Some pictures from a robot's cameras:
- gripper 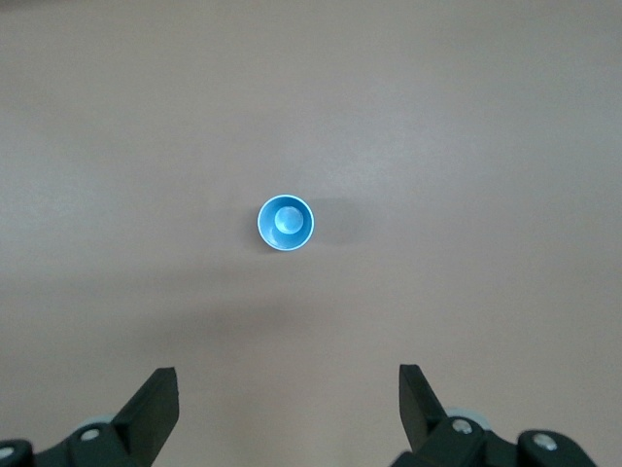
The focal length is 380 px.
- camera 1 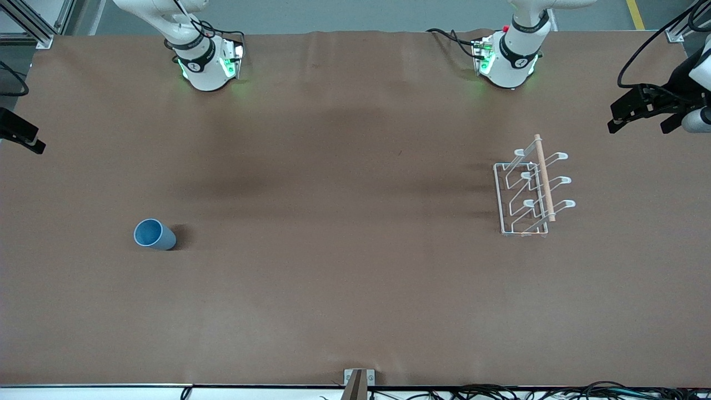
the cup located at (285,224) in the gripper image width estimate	8.7 cm
